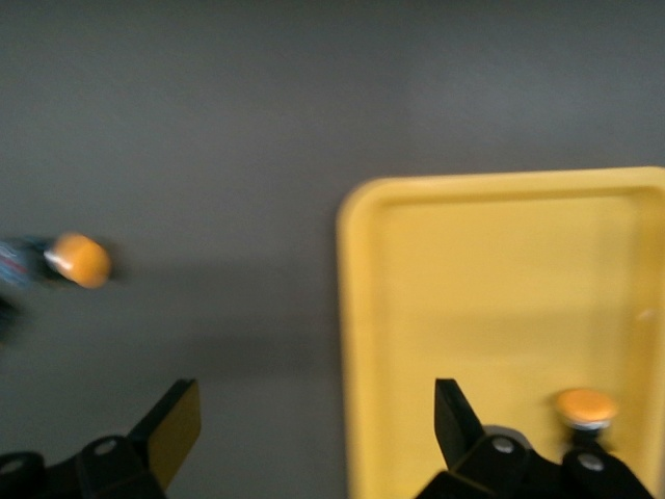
- Assuming the axes x right, y down, z forward, what is the location of the yellow button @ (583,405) in centimeters relative to the camera?
= [21.6, 13.5, 34.6]
